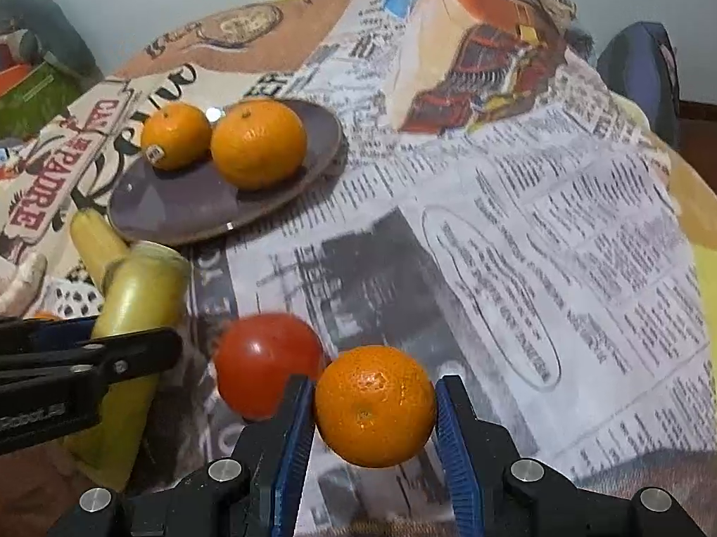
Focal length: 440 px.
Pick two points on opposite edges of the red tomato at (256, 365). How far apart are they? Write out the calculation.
Actual size ≈ 4.9 cm
Edge pixels: (220, 395), (307, 324)
Apparent size = sqrt((307 - 220)^2 + (395 - 324)^2) = 112 px
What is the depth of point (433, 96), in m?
0.354
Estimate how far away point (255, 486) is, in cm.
7.2
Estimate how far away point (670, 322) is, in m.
0.186
